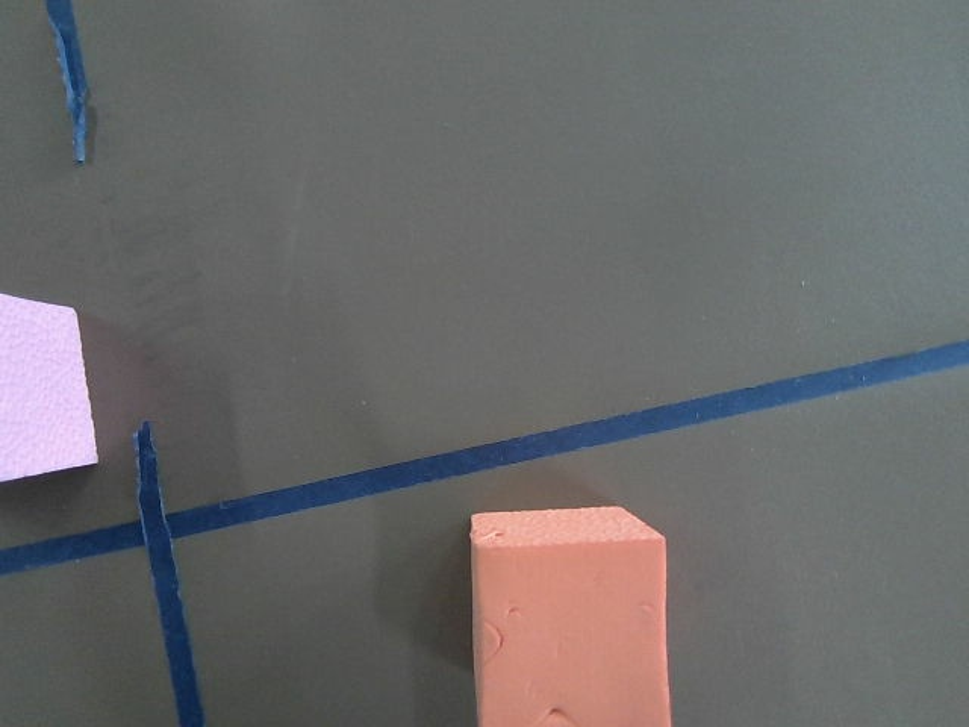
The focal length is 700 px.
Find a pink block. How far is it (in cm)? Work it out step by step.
Position in the image: (46, 405)
Opposite edges: (48, 305), (48, 471)
Span in the image = 471 - 305 = 166 px
Physical span ≈ 6.0 cm
Distance = focal length × physical span / span in the image = 700 × 6.0 / 166 = 25.3 cm
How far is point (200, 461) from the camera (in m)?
0.272
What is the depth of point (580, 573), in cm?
21.0
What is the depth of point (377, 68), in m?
0.280
